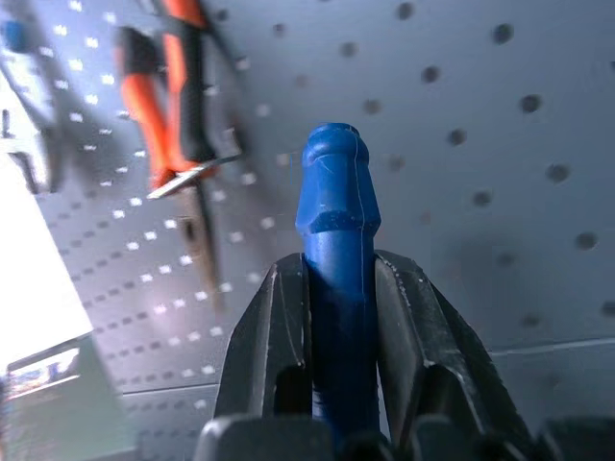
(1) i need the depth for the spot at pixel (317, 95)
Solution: 158 mm
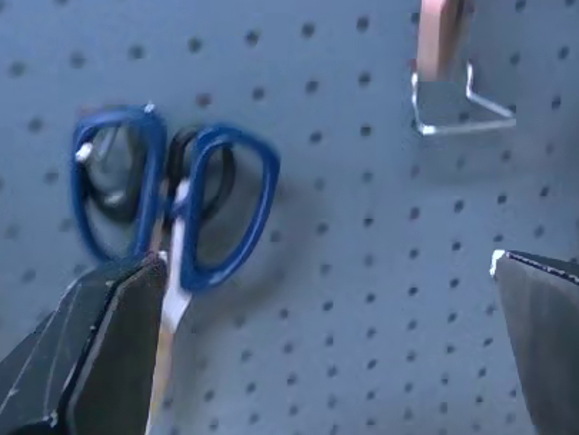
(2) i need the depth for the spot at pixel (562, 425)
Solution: 84 mm
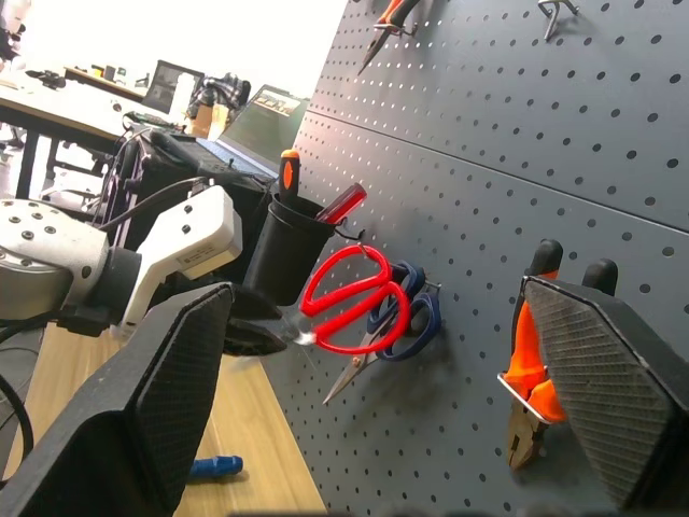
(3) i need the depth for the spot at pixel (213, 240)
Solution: 238 mm
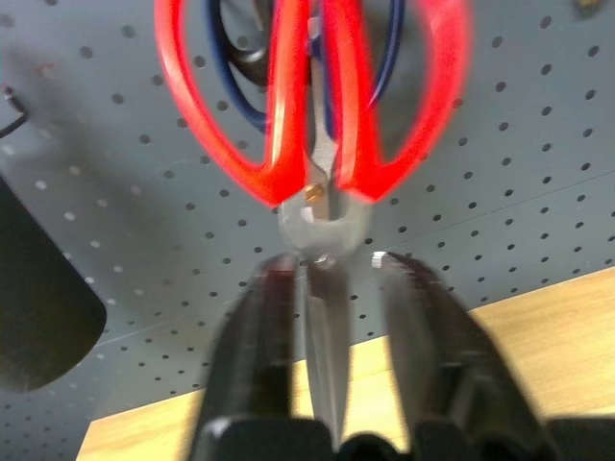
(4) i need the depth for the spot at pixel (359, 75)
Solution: 106 mm
